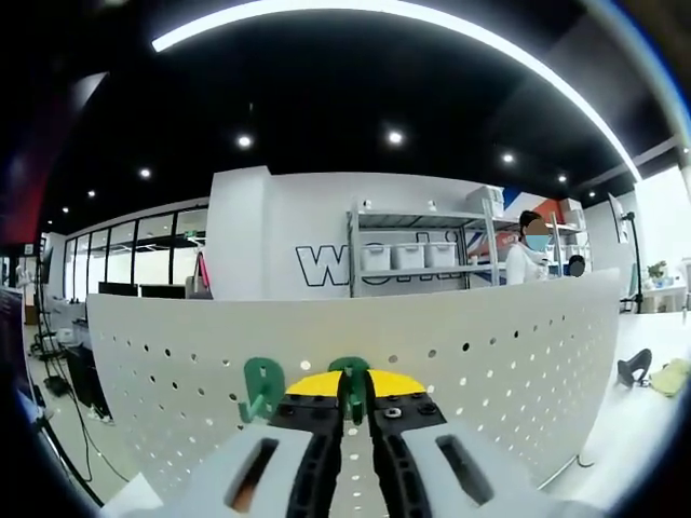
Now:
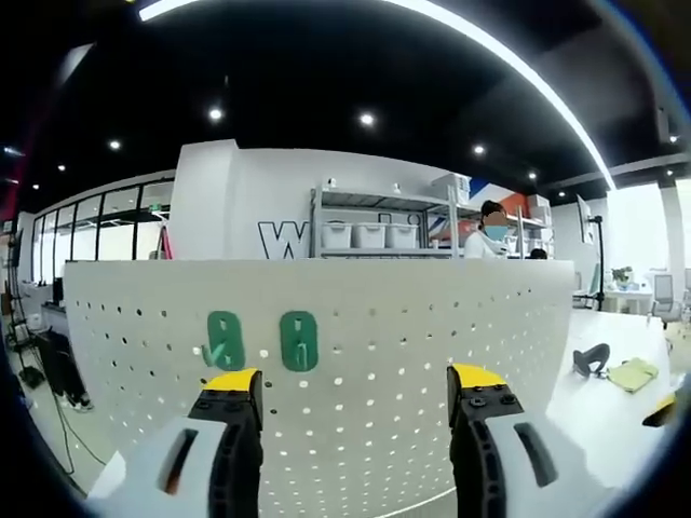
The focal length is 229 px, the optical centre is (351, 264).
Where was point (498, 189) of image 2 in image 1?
[531, 197]
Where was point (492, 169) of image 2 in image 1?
[523, 177]
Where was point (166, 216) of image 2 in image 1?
[202, 242]
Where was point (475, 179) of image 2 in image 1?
[508, 189]
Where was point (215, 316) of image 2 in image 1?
[254, 363]
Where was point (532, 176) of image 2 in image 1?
[562, 179]
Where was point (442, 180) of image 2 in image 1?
[475, 194]
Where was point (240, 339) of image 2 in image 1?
[282, 387]
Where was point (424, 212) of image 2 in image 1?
[461, 228]
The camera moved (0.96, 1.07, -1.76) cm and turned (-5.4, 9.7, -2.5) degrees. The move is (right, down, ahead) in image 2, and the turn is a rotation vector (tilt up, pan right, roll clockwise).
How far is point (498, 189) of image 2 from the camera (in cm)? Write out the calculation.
In image 1: (531, 197)
Lens distortion: too large to triangulate
Depth ≈ 351.5 cm
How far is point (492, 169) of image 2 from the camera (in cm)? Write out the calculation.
In image 1: (523, 177)
Lens distortion: too large to triangulate
Depth ≈ 326.3 cm
